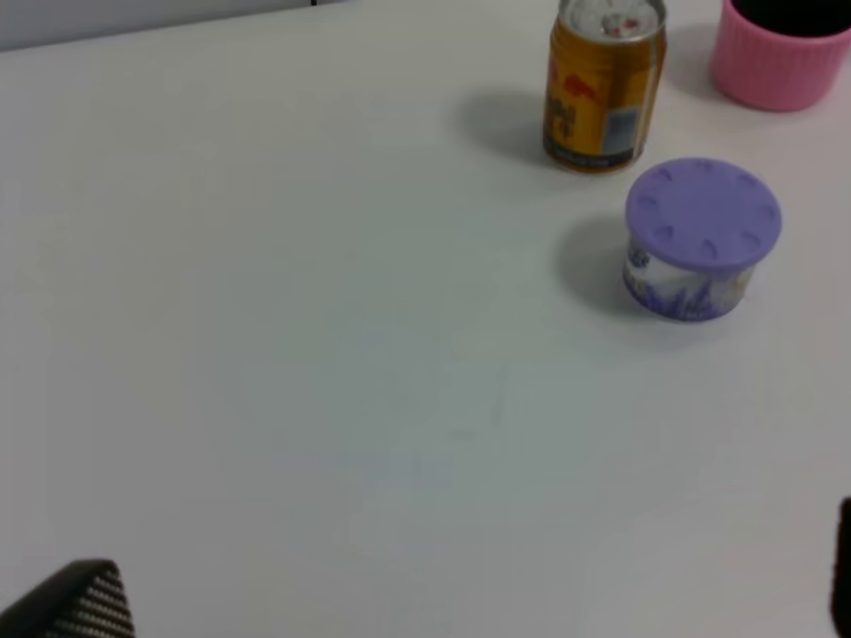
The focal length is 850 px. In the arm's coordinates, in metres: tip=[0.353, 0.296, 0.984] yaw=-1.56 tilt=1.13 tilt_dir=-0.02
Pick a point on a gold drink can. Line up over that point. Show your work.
Gold drink can: at (605, 84)
Spot straight below the gripper: below the image
Error right in the image ≈ 0.088 m
Error up in the image ≈ 0.365 m
Image right, in the arm's axes = (cos(yaw), sin(yaw)) = (cos(-1.56), sin(-1.56)) = (0.011, -1.000)
Image up, in the arm's axes = (-sin(yaw), cos(yaw)) = (1.000, 0.011)
Move = error right * image right + error up * image up = 0.088 * (0.011, -1.000) + 0.365 * (1.000, 0.011) = (0.366, -0.084) m
Target = tip + move = (0.353, 0.296) + (0.366, -0.084) = (0.719, 0.212) m
Length of the move = sqrt(0.366^2 + (-0.084)^2) = 0.376 m
Lined up before the move (within 0.02 m)? 0.376 >= 0.02, so no
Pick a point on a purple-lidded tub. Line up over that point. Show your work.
Purple-lidded tub: at (703, 236)
Spot straight below the gripper: below the image
Error right in the image ≈ 0.132 m
Error up in the image ≈ 0.269 m
Image right, in the arm's axes = (cos(yaw), sin(yaw)) = (cos(-1.56), sin(-1.56)) = (0.011, -1.000)
Image up, in the arm's axes = (-sin(yaw), cos(yaw)) = (1.000, 0.011)
Move = error right * image right + error up * image up = 0.132 * (0.011, -1.000) + 0.269 * (1.000, 0.011) = (0.270, -0.129) m
Target = tip + move = (0.353, 0.296) + (0.270, -0.129) = (0.623, 0.167) m
Length of the move = sqrt(0.270^2 + (-0.129)^2) = 0.299 m
Lined up before the move (within 0.02 m)? 0.299 >= 0.02, so no
